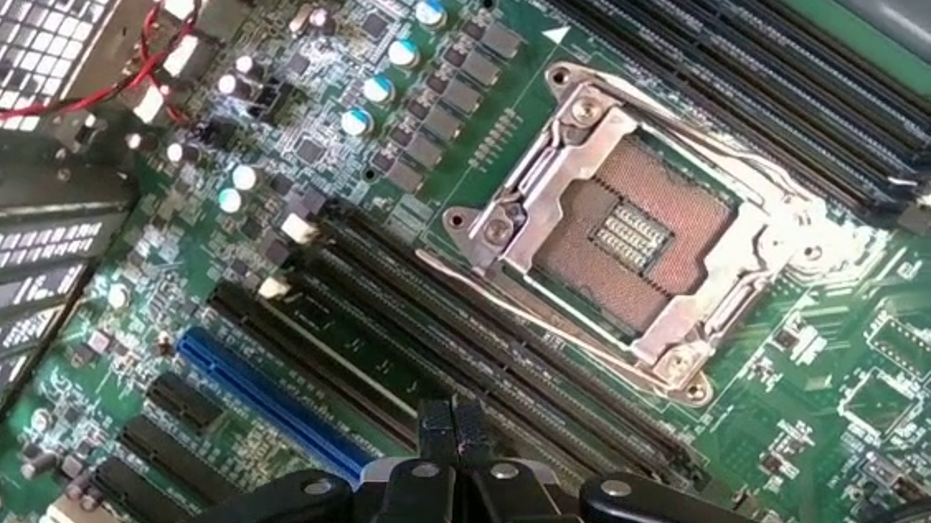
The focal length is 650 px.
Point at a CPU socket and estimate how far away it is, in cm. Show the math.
Pixel: (636, 230)
Opposite edges: (524, 157), (750, 305)
Apparent span = √((750 − 524)² + (305 − 157)²) = 270 px
Real span ≈ 8.2 cm
Distance = focal length × real span ÷ apparent span = 650 × 8.2 ÷ 270 = 19.7 cm
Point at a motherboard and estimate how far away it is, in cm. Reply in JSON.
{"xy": [525, 147], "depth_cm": 20.7}
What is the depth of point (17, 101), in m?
0.18
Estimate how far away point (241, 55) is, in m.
0.22
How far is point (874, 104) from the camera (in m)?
0.19
